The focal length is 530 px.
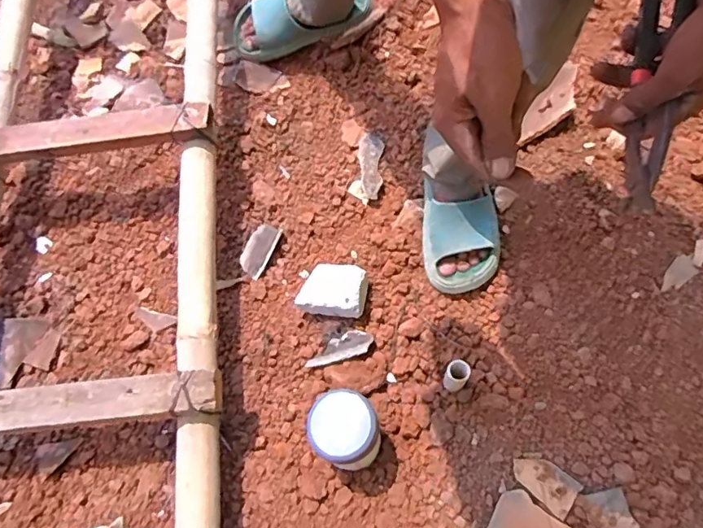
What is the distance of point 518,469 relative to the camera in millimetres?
770

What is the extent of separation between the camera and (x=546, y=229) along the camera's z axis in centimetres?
91.6

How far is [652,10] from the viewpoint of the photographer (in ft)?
1.422

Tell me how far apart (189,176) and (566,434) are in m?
0.723

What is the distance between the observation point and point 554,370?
82.1 centimetres

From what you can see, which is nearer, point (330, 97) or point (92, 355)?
point (92, 355)

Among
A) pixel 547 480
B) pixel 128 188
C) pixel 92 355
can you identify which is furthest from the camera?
pixel 128 188

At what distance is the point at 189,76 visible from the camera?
93.6 cm

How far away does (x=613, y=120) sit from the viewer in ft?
1.456

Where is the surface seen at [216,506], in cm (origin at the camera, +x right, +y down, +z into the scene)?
(-18.3, 32.8, 71.1)

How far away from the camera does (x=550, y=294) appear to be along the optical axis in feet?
2.857

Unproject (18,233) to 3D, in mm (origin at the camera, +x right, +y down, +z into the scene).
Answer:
(-616, -57, 971)

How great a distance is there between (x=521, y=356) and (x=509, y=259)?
168mm

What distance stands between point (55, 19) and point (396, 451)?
3.973 ft

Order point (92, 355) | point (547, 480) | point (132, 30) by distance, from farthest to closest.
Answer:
point (132, 30)
point (92, 355)
point (547, 480)

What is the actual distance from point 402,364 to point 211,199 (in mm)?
417

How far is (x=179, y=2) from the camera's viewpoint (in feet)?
4.069

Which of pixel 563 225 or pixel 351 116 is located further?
pixel 351 116

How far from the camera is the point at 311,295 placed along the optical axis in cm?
84.7

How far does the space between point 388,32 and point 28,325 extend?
90.7 centimetres

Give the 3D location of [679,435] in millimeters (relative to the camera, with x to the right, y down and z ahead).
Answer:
(479, 251, 769)

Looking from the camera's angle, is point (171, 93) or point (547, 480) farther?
point (171, 93)

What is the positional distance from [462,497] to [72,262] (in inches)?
30.20
